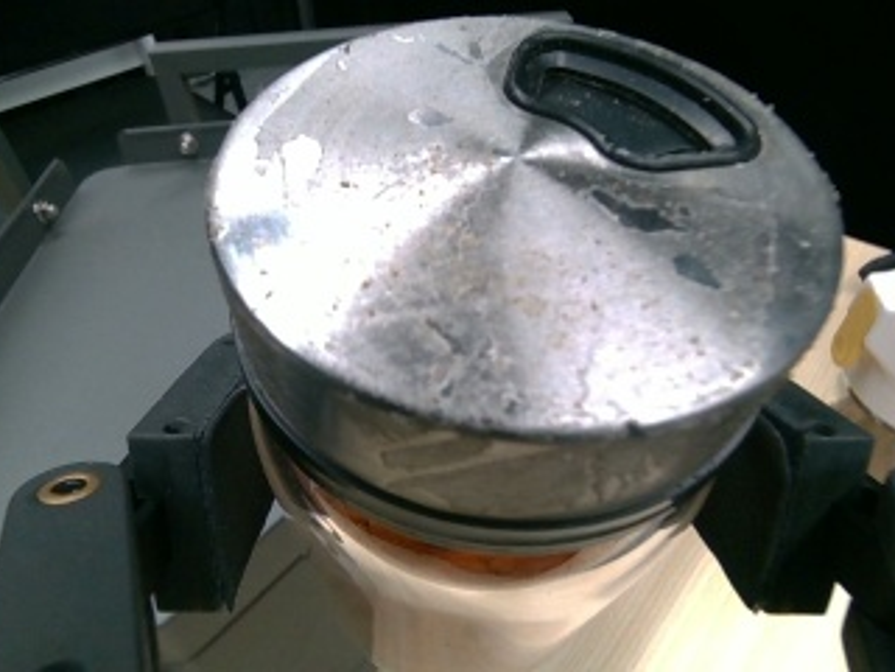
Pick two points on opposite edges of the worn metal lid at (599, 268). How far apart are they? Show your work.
Physical size ≈ 5.5 cm
Edges: (219, 268), (837, 268)
Size in the image = 837 - 219 = 618 px
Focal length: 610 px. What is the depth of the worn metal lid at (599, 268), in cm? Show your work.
Depth = focal length * physical size / size in the image = 610 * 5.5 / 618 = 5.4 cm
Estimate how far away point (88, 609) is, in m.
0.050
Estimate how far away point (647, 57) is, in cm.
6.8
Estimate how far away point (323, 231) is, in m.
0.054
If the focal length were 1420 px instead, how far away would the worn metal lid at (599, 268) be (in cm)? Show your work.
Depth = focal length * physical size / size in the image = 1420 * 5.5 / 618 = 12.6 cm
